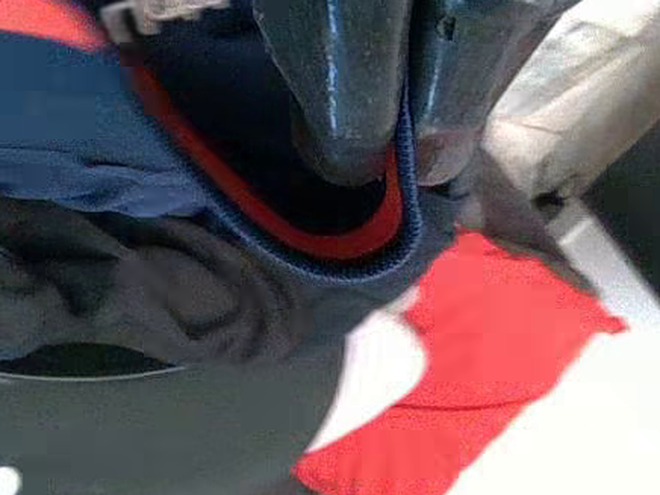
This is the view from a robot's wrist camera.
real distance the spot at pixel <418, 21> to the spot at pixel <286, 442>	41.3 centimetres
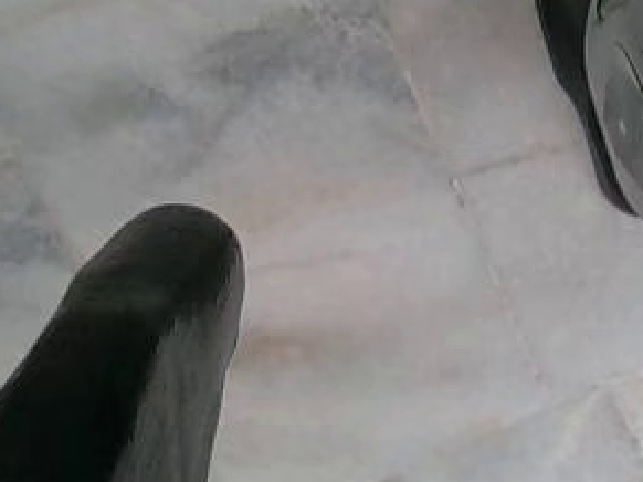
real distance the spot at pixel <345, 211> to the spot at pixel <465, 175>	8.5 centimetres
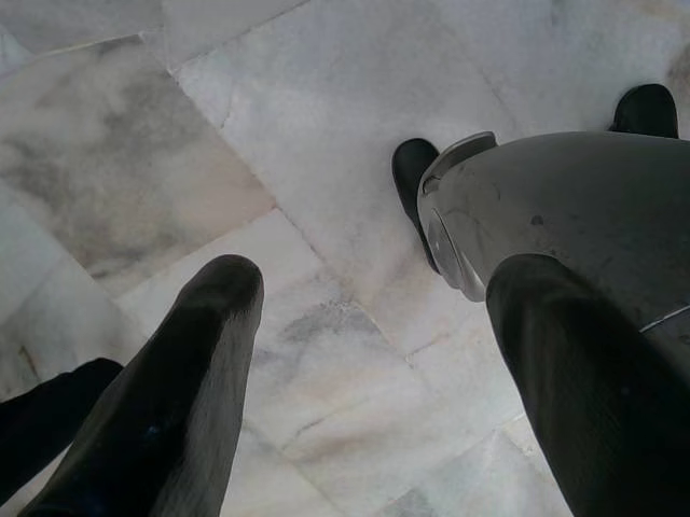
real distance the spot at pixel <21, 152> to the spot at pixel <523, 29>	68.0 centimetres
